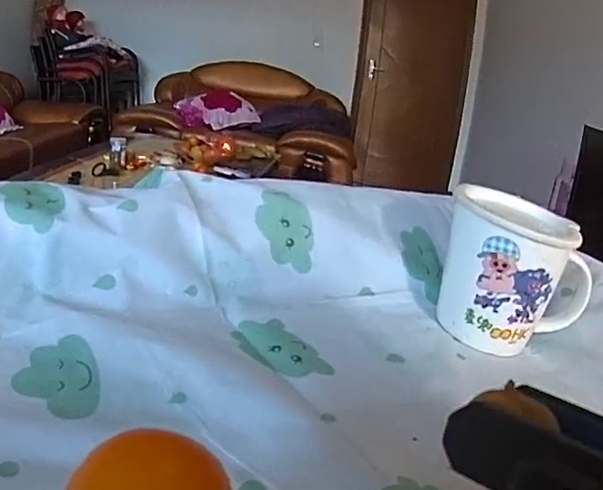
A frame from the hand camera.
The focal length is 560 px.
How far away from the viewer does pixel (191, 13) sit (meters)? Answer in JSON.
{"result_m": 4.172}

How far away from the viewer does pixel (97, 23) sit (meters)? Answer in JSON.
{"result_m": 4.199}

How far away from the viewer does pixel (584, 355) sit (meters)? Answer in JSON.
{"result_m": 0.383}

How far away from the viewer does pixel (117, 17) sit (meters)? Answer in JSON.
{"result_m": 4.189}

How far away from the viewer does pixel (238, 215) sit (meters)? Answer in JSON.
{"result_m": 0.394}

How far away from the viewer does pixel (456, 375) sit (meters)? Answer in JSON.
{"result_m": 0.336}

